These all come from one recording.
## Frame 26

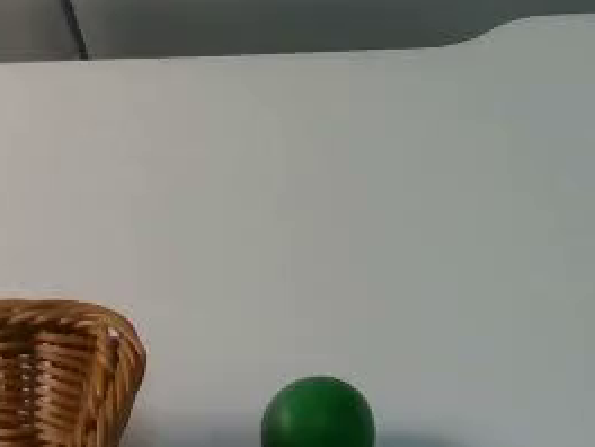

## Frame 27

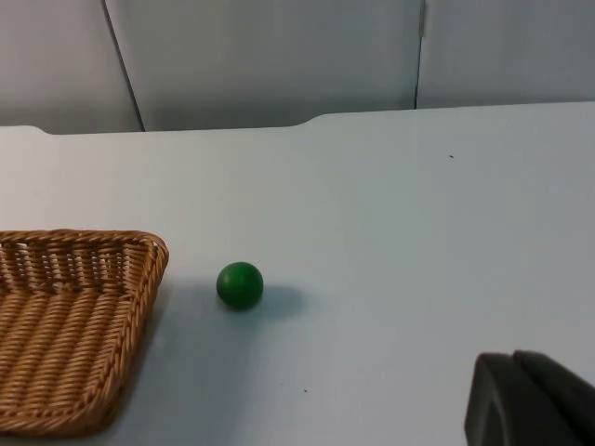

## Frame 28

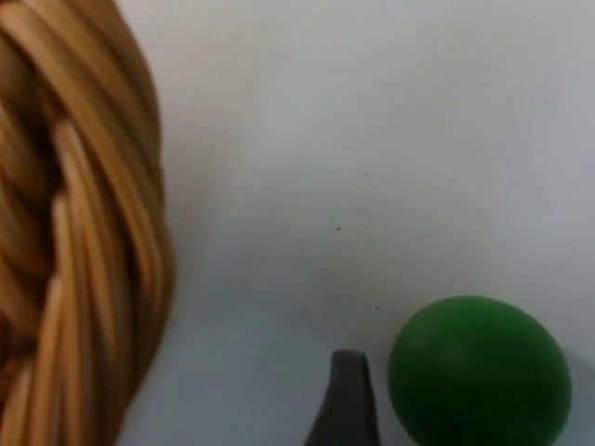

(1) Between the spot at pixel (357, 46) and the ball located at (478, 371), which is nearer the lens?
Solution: the ball located at (478, 371)
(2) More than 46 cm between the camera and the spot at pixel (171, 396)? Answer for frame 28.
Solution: no
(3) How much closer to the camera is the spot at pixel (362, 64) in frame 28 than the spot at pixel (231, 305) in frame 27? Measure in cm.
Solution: 35.4 cm
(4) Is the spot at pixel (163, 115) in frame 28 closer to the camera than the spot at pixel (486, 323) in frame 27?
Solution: yes
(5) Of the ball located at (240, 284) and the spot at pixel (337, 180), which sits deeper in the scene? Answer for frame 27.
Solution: the spot at pixel (337, 180)
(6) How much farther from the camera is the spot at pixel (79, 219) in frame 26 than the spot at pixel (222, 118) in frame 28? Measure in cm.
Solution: 52.6 cm
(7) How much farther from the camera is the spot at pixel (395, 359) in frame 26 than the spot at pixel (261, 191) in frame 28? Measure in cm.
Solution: 41.1 cm
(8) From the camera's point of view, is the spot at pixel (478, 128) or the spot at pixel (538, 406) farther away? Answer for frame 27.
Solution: the spot at pixel (478, 128)
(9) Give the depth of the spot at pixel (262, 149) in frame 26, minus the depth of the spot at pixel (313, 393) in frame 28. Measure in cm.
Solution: 55.5 cm
